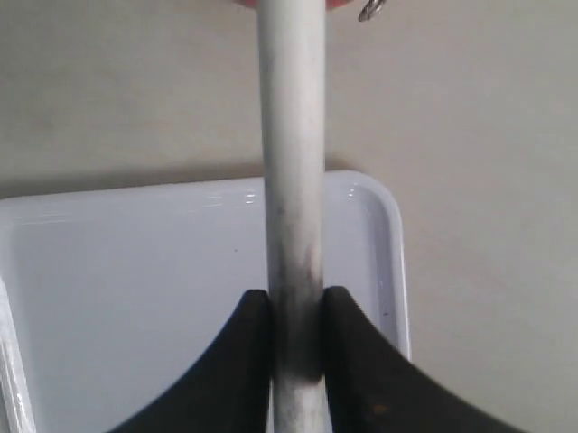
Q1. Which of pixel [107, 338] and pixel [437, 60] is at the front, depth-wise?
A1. Pixel [437, 60]

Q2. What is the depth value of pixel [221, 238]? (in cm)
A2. 26.3 centimeters

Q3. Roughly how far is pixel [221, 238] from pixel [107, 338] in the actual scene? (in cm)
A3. 10.2 centimeters

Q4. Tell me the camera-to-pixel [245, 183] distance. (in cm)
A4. 25.3 centimeters

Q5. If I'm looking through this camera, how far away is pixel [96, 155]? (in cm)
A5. 26.6 centimeters

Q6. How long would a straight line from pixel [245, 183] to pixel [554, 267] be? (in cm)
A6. 17.5 centimeters

